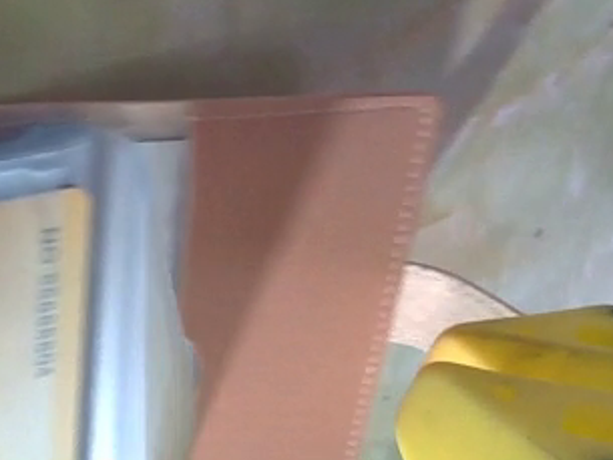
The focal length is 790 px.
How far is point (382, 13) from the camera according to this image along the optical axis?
169 millimetres

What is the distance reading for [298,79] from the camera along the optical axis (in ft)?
0.513

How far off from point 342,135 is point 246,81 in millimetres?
21

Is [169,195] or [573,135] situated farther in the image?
[573,135]

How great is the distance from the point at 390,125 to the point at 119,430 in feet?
0.254

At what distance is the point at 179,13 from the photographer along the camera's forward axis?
12.7 cm

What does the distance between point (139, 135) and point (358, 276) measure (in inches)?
2.57

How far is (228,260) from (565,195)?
0.184 metres

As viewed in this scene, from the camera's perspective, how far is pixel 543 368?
143 mm

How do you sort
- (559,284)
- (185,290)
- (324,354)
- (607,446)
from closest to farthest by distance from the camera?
(607,446) < (185,290) < (324,354) < (559,284)

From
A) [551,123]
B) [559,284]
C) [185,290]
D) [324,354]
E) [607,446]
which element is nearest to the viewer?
[607,446]

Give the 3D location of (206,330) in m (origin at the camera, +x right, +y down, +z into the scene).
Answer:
(-0.018, 0.018, 0.143)

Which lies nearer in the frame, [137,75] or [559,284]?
[137,75]

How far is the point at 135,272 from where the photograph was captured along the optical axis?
12.7 cm

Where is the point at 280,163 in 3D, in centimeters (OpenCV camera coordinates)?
(-0.5, -1.2, 14.0)

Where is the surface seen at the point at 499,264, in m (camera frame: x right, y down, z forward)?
(0.062, 0.011, 0.269)

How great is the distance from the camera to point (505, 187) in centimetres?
25.0

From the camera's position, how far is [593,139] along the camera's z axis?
0.289 m

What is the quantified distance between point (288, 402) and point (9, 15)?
100 millimetres

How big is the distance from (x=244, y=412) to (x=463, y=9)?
108 mm

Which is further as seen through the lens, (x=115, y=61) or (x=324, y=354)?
(x=324, y=354)

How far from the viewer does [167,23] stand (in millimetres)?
126

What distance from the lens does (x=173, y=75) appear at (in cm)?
13.1
